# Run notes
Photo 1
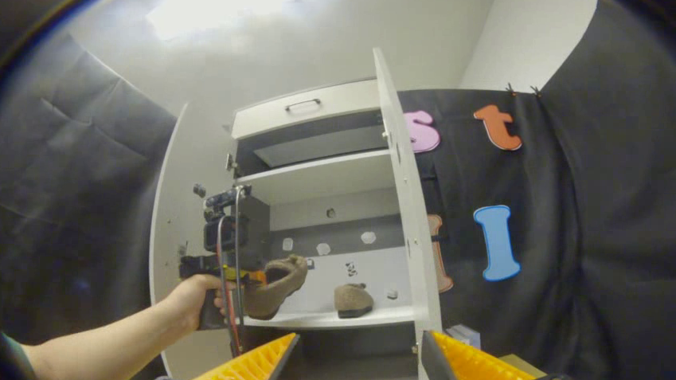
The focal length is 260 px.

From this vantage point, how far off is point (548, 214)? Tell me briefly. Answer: Seen from the camera, point (548, 214) lies at a depth of 76.8 centimetres.
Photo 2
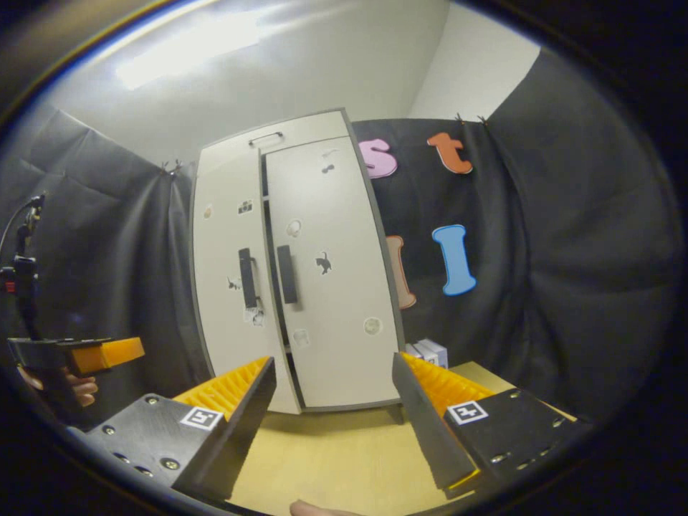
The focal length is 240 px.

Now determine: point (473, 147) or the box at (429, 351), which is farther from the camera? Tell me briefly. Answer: Of point (473, 147) and the box at (429, 351), the one with the larger depth is point (473, 147).
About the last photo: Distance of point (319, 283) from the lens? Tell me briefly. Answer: Seen from the camera, point (319, 283) lies at a depth of 53.3 centimetres.
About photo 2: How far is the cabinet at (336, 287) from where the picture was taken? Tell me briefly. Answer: Seen from the camera, the cabinet at (336, 287) lies at a depth of 52.9 centimetres.
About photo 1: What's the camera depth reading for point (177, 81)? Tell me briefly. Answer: Looking through the camera, point (177, 81) is about 185.0 centimetres away.
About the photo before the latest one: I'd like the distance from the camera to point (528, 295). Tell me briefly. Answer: Point (528, 295) sits 68.8 centimetres from the camera.
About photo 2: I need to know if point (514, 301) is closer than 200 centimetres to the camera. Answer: yes
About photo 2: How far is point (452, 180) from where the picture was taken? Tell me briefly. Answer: Point (452, 180) appears at a camera distance of 91.5 centimetres.
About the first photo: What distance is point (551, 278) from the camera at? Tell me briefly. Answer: The range from the camera to point (551, 278) is 67.8 centimetres.
